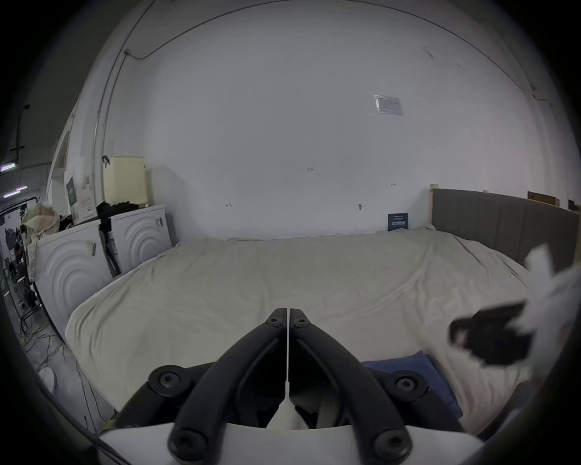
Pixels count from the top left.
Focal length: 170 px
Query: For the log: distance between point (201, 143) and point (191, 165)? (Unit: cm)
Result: 20.5
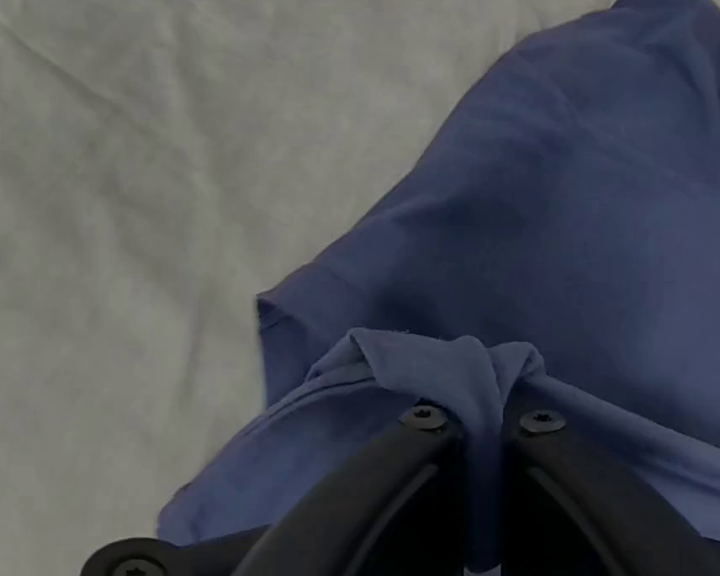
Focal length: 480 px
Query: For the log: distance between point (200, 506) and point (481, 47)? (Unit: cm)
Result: 23.9
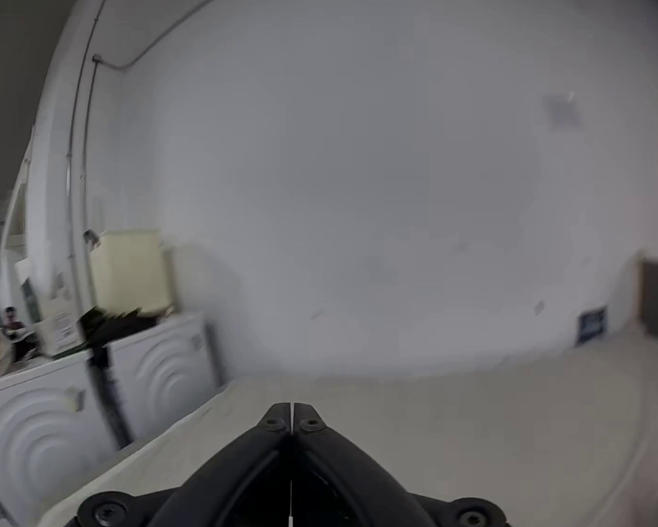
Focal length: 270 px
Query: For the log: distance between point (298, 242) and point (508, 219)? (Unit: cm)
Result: 89.5
